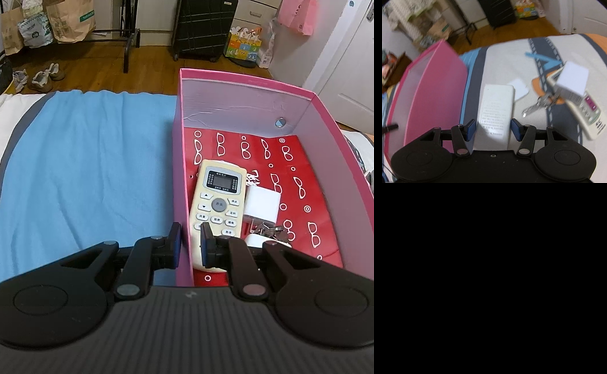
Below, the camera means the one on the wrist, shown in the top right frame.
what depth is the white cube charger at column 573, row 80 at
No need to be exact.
11cm.

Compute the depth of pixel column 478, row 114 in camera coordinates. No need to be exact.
20cm.

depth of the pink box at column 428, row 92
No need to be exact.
15cm.

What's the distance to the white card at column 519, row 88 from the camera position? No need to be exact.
19cm.

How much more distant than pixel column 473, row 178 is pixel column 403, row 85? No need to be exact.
21cm.

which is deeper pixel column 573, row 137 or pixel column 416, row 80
Pixel column 416, row 80.

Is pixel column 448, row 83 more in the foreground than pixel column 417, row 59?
Yes.

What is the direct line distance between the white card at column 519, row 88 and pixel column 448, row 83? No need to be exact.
14cm.

